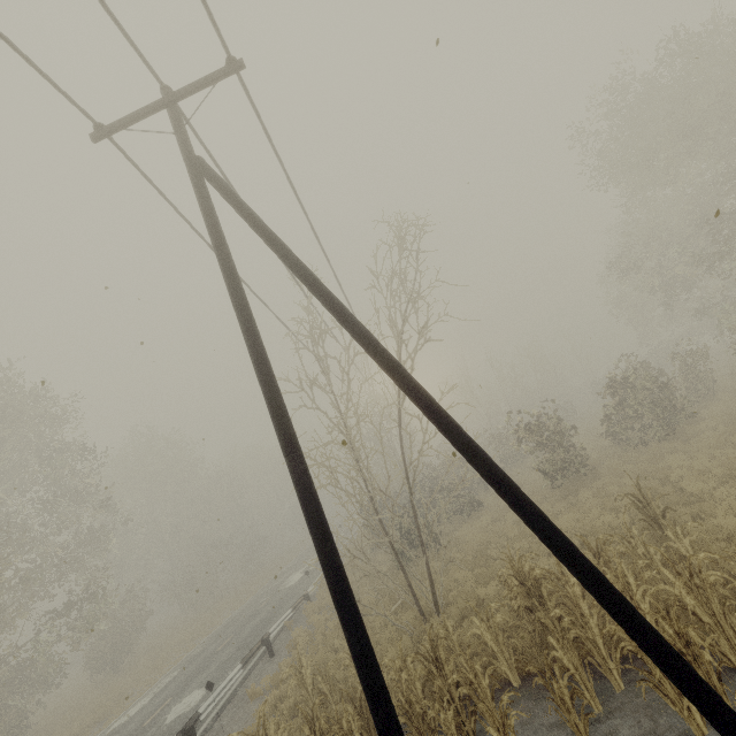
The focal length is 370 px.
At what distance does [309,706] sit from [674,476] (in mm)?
12589

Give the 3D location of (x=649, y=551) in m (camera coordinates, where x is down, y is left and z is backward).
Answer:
(3.74, -5.73, -7.50)

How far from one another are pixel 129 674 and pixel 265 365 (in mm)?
27801

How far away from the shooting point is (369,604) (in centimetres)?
1450

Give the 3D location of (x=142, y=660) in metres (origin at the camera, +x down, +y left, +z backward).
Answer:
(19.19, 14.81, -24.12)

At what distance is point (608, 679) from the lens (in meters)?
6.16

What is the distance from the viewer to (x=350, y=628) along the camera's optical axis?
4352mm

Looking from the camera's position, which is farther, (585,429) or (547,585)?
(585,429)

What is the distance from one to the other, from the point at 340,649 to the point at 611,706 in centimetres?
865

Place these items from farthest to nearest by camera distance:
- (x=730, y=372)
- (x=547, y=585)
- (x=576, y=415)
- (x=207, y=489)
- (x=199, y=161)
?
(x=207, y=489) → (x=576, y=415) → (x=730, y=372) → (x=547, y=585) → (x=199, y=161)

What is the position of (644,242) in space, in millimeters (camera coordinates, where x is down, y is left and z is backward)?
(-7934, -17427, -23188)

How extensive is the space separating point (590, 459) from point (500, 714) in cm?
1775

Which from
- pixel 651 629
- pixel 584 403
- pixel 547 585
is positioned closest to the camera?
pixel 651 629

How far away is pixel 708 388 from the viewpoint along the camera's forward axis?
1966 cm

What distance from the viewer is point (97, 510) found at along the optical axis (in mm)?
18969

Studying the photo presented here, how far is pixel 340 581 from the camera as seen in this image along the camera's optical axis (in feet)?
14.8

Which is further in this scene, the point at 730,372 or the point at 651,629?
the point at 730,372

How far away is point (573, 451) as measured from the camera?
651 inches

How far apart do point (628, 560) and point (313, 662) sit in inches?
369

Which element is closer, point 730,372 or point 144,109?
point 144,109
